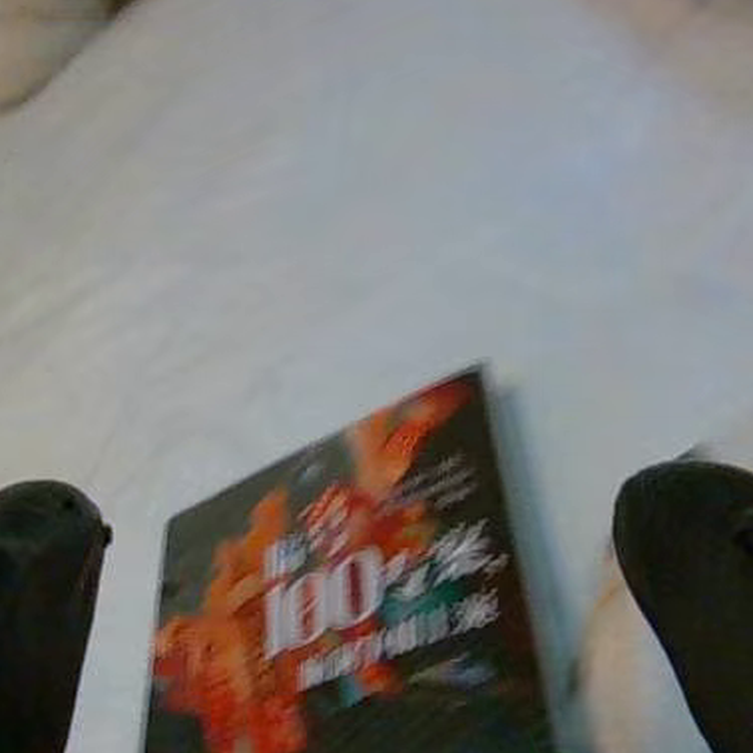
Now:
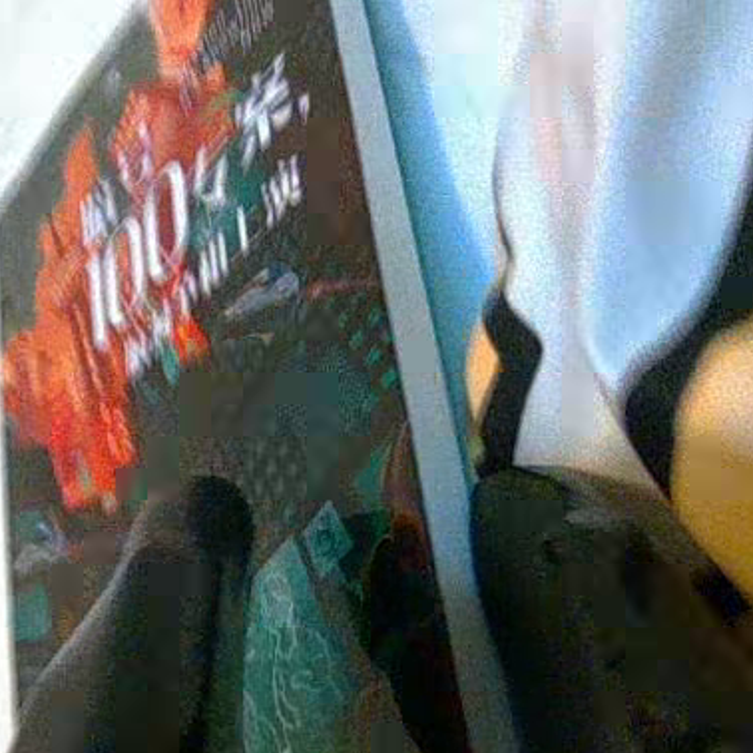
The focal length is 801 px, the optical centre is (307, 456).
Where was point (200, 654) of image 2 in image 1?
on the gripper
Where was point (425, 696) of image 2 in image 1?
out of view
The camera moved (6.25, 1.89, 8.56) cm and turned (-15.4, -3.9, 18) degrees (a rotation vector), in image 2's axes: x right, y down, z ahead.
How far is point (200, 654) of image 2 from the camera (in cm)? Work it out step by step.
In image 1: it moves with the camera, so can't triangulate
Depth by eye ≈ 6.8 cm
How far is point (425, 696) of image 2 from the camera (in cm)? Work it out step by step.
In image 1: out of view, so can't triangulate
Depth by eye ≈ 10.2 cm
